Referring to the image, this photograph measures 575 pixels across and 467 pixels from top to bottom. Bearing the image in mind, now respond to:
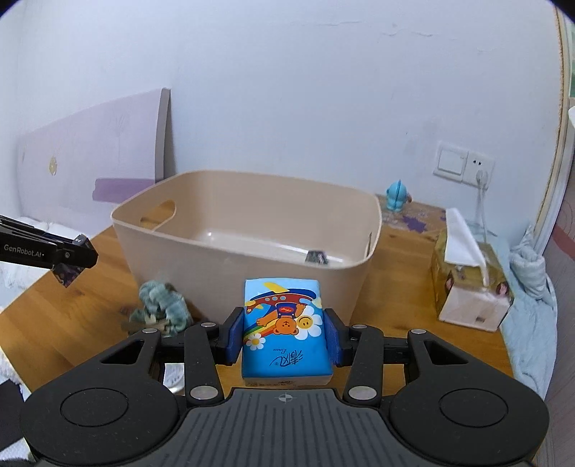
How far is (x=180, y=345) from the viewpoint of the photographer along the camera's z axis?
3.41 inches

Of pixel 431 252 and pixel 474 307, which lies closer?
pixel 474 307

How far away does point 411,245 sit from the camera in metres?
0.46

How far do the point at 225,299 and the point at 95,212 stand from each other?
0.97m

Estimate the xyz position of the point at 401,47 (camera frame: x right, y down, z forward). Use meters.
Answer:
(0.280, -0.497, 0.463)

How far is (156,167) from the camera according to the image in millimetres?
738

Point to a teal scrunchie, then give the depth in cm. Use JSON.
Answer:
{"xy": [162, 305], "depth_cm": 24.3}

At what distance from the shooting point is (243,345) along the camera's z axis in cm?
11.6

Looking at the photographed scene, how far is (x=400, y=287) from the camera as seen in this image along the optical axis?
0.36 meters

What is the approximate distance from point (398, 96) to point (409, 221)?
1.026 feet

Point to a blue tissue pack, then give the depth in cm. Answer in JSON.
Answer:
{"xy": [286, 331], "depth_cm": 12.0}

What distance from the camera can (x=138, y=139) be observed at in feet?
2.35

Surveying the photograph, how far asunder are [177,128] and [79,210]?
2.027 feet

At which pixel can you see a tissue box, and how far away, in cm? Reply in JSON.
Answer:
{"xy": [471, 284], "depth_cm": 26.4}

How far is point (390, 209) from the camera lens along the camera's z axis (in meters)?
0.60

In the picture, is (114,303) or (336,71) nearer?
(114,303)

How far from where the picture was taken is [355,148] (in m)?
0.64

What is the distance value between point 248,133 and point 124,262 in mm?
496

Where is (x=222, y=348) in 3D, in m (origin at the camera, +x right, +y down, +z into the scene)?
(-0.023, 0.035, 0.093)

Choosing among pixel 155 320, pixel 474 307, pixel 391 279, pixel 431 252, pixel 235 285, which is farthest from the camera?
pixel 431 252
